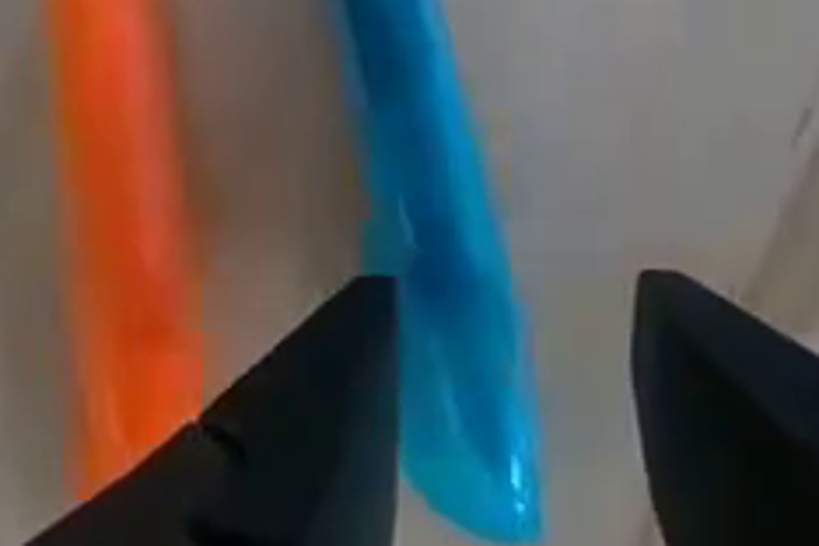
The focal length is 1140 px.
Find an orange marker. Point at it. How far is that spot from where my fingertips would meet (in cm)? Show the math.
Where the fingertips would meet: pixel (530, 317), depth ~ 10.9 cm
Orange marker: pixel (110, 159), depth ~ 11.2 cm
Forward = object depth - fingertip depth = 11.2 - 10.9 = 0.3 cm
Right of the fingertips ~ -4.1 cm
Down from the fingertips ~ -1.5 cm
Distance = sqrt(forward**2 + right**2 + down**2) = sqrt(0.3**2 + (-4.1)**2 + (-1.5)**2) = 4.4 cm
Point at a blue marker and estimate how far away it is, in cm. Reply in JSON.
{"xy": [400, 106], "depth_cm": 11.3}
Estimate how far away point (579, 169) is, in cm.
12.0
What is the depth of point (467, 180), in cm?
11.4
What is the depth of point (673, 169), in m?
0.121
